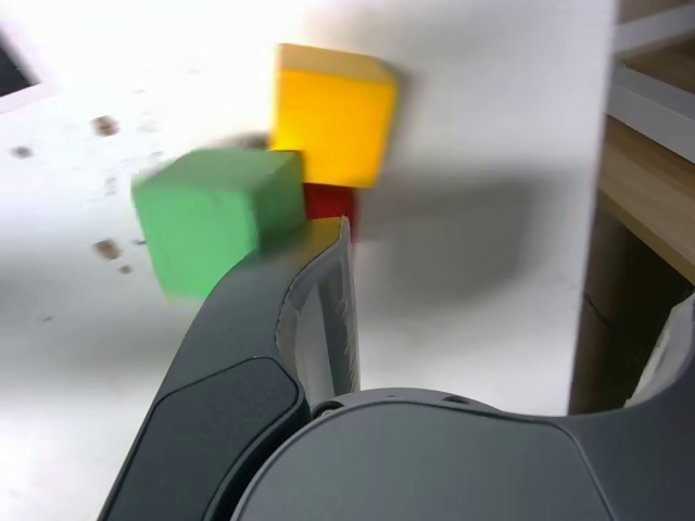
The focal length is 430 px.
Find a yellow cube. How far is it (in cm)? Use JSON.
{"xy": [331, 113], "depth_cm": 14.5}
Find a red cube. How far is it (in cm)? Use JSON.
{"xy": [329, 203], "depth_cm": 16.8}
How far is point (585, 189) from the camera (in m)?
0.22
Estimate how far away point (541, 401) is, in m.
0.35
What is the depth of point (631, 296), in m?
1.27
